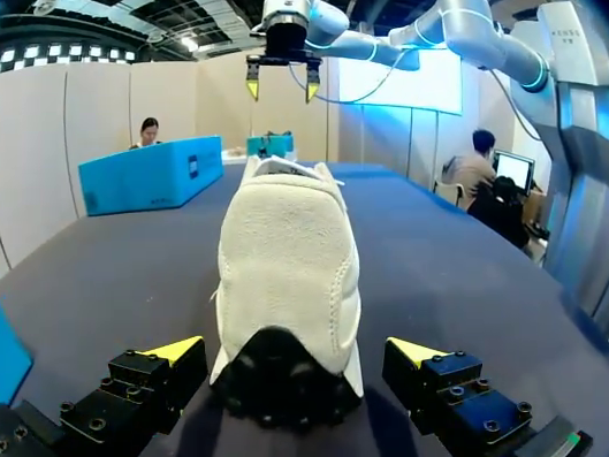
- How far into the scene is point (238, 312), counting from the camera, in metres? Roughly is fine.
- I'd estimate 0.08 metres.
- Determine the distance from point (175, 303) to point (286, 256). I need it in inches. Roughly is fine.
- Around 7 inches.
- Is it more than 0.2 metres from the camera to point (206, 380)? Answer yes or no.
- no
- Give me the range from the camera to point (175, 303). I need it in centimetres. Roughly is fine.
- Roughly 19 centimetres from the viewpoint.
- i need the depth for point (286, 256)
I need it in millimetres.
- 75 millimetres from the camera.
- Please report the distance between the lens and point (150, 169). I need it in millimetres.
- 422 millimetres, roughly.
